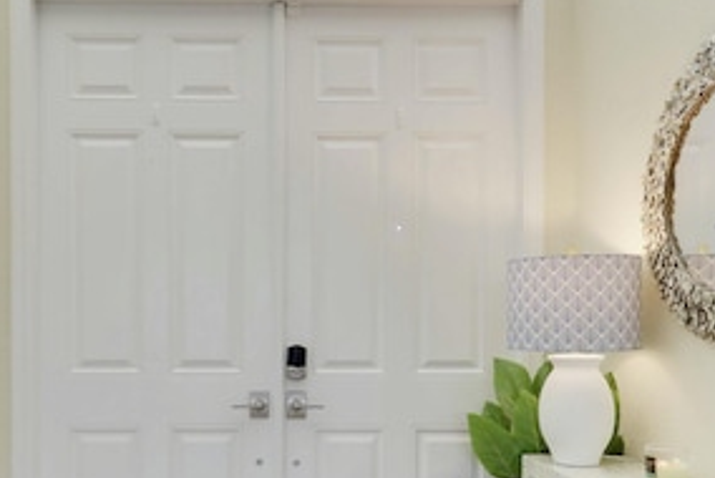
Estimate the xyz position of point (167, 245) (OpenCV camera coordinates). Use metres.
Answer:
(-0.71, 0.03, 3.14)

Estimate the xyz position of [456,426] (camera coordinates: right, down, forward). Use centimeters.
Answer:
(37, 71, 318)

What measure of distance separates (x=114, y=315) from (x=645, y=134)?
1900mm

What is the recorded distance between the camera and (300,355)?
3.12 meters

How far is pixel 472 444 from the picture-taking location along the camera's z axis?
2.97 meters

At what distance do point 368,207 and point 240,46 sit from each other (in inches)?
30.5

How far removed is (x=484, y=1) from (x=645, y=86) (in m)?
0.85

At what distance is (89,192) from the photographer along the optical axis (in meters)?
3.13

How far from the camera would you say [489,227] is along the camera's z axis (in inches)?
129

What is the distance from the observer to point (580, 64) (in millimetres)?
3296

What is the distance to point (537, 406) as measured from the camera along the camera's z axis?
278 cm

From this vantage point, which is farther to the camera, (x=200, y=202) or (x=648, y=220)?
(x=200, y=202)

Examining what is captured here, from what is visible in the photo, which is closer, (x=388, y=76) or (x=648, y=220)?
(x=648, y=220)

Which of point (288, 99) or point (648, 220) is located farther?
point (288, 99)

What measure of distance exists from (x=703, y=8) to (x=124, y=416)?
226cm

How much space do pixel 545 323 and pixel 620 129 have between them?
772 mm

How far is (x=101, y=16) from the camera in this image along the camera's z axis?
3.23 meters

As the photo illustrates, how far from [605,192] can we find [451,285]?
63 cm

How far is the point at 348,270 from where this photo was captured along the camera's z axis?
126 inches

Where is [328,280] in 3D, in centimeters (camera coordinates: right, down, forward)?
(-11, 16, 320)

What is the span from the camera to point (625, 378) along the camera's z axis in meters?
2.81
